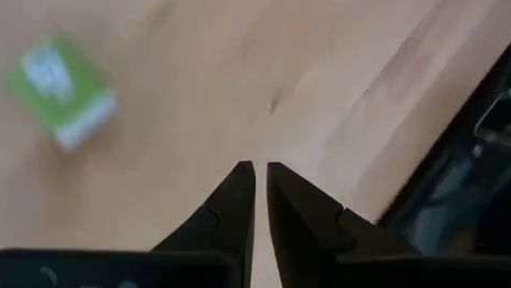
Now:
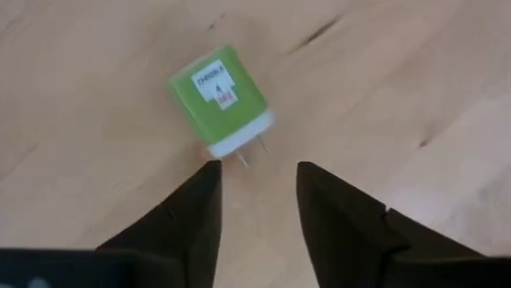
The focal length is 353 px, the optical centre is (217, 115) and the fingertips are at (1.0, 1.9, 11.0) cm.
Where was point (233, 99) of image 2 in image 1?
[71, 90]
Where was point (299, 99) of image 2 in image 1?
[145, 74]
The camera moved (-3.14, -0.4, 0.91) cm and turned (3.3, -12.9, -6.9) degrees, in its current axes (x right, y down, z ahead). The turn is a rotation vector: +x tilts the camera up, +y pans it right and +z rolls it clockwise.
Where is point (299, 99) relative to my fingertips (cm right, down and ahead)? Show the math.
Match in image 1: (145, 74)
Lens distortion: small
Without the rotation = (145, 74) rotated by (-3.3, 12.9, 6.9) degrees = (230, 92)
Parallax in x = 230 − 299 = -69 px
Pixels from centre = 230 − 217 = 13 px
Depth = (focal length × move right − pixels from centre × move ahead) ÷ parallax = (353 × (-3.14) − 13 × 0.91) ÷ (-69) = (-1108.42 − 11.83) ÷ (-69) = -1120.25 ÷ (-69) = 16.2 cm
Right of the camera = (x − centre x) × depth ÷ focal length = (299 − 217) × 16.2 ÷ 353 = 3.8 cm
Down from the camera = (y − centre y) × depth ÷ focal length = (99 − 115) × 16.2 ÷ 353 = -0.7 cm
Offset = (right, down, depth) − fingertips = (3.8, -0.7, 16.2) − (1.0, 1.9, 11.0) = (2.8, -2.6, 5.2) cm
Between the fingers? no
